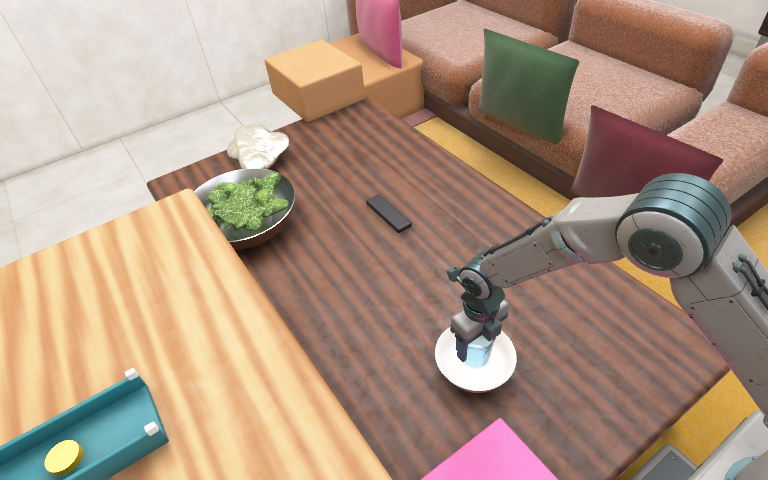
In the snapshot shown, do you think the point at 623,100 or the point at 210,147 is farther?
the point at 210,147

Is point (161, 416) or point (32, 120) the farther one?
point (32, 120)

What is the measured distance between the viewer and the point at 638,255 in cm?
56.9

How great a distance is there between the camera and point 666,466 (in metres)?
1.140

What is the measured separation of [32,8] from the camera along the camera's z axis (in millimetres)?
2265

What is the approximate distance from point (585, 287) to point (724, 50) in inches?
58.36

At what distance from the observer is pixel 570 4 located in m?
2.579

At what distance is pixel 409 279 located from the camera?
4.449 ft

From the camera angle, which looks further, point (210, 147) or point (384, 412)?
point (210, 147)

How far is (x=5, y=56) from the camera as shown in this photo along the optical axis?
7.564ft

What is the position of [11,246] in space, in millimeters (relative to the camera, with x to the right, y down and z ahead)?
(-1662, 29, 2217)

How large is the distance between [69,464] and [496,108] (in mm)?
1931

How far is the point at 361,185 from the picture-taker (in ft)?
5.449

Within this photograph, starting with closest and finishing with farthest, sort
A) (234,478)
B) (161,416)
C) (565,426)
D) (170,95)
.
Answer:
(234,478), (161,416), (565,426), (170,95)

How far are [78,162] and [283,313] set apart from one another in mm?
2020

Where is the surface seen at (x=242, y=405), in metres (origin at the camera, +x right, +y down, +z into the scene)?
(-0.213, 0.249, 0.746)

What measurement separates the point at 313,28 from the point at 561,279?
8.095ft

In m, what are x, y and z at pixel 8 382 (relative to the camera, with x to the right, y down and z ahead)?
(-0.607, 0.230, 0.804)

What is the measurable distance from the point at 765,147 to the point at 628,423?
140.1 centimetres

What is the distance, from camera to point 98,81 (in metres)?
2.585

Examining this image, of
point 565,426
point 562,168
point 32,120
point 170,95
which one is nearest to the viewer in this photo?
point 565,426

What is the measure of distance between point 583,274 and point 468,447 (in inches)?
22.86

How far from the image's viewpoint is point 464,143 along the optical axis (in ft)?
8.169
